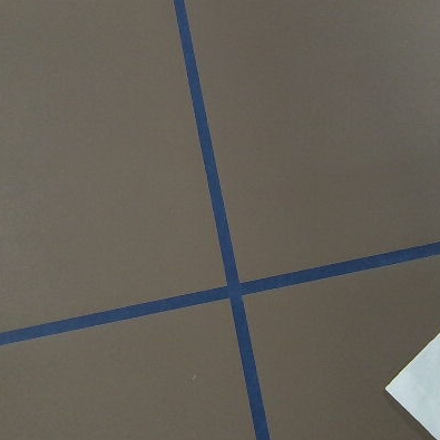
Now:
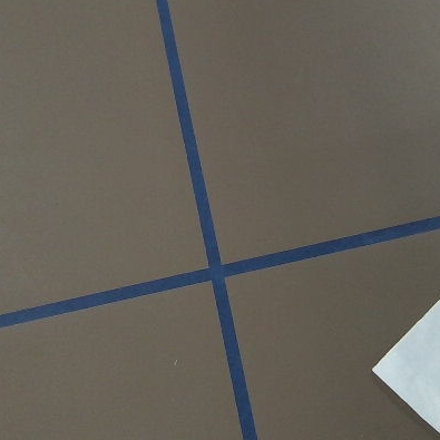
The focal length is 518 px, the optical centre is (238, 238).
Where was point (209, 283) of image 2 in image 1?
[228, 301]
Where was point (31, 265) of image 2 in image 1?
[56, 280]
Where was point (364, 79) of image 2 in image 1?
[379, 106]
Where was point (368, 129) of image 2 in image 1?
[382, 154]
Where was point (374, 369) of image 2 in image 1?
[387, 388]
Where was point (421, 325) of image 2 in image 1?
[433, 346]
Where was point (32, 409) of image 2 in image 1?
[54, 420]
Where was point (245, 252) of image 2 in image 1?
[262, 271]
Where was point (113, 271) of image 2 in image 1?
[134, 287]
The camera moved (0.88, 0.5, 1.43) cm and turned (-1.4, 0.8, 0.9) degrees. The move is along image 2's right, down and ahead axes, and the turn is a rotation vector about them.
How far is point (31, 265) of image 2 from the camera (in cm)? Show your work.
Same point in image 1: (56, 280)
Lens distortion: small
Without the rotation = (56, 280) rotated by (1.4, -0.8, -0.9) degrees = (49, 270)
Shift in x = 49 - 31 = 18 px
Pixels from centre = 49 - 238 = -189 px
Depth = (focal length * move right - pixels from centre * move ahead) / shift = (518 * 0.88 - (-189) * 1.43) / 18 = (455.84 - (-270.27)) / 18 = 726.11 / 18 = 40.3 cm
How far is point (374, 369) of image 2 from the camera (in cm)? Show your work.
Same point in image 1: (387, 388)
Lens distortion: small
Without the rotation = (387, 388) rotated by (1.4, -0.8, -0.9) degrees = (380, 372)
Shift in x = 380 - 374 = 6 px, too small to triangulate
Depth: about 37.1 cm
